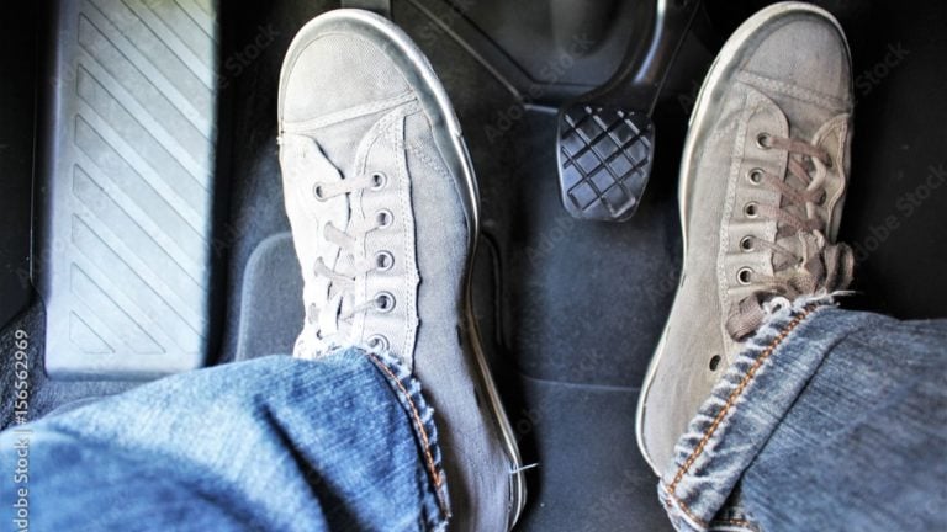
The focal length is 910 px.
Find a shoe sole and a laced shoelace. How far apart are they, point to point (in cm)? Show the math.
Shoe sole: pixel (459, 171), depth: about 50.5 cm
Laced shoelace: pixel (791, 222), depth: about 48.8 cm
Difference across the image: about 18.1 cm
Depth difference = 50.5 - 48.8 = 1.7 cm
Distance = sqrt(difference across the image^2 + depth difference^2) = sqrt(18.1^2 + 1.7^2) = 18.2 cm
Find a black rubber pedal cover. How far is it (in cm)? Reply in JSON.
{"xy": [603, 160], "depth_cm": 51.4}
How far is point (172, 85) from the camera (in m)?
0.54
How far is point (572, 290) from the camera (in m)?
0.56
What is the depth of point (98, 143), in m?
0.54
